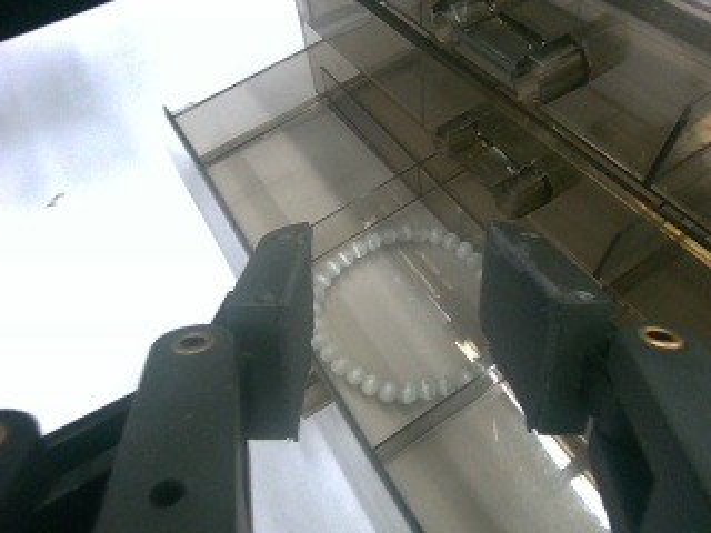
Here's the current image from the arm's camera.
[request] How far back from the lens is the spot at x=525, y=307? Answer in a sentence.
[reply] In camera coordinates, the spot at x=525, y=307 has a depth of 7.7 centimeters.
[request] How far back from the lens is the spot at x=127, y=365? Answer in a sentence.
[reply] In camera coordinates, the spot at x=127, y=365 has a depth of 16.5 centimeters.
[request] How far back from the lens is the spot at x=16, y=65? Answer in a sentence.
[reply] In camera coordinates, the spot at x=16, y=65 has a depth of 27.7 centimeters.
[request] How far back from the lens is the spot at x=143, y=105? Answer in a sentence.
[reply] In camera coordinates, the spot at x=143, y=105 has a depth of 24.4 centimeters.
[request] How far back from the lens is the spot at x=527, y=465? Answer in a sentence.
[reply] In camera coordinates, the spot at x=527, y=465 has a depth of 13.0 centimeters.
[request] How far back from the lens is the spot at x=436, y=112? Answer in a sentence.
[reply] In camera coordinates, the spot at x=436, y=112 has a depth of 14.4 centimeters.
